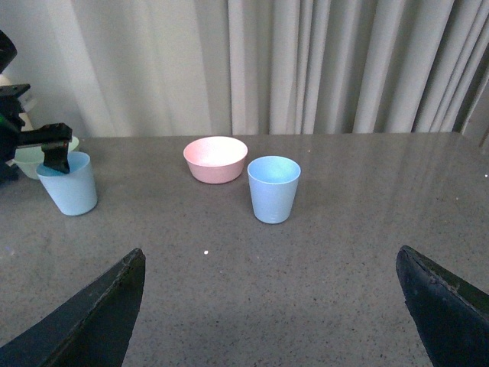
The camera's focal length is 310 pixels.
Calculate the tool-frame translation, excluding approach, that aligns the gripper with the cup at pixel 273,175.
1.5in to the right; 6.2in down.

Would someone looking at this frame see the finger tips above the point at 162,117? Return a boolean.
False.

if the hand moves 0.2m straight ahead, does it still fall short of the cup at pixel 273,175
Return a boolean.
True

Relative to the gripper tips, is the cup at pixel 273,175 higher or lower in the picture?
Higher.

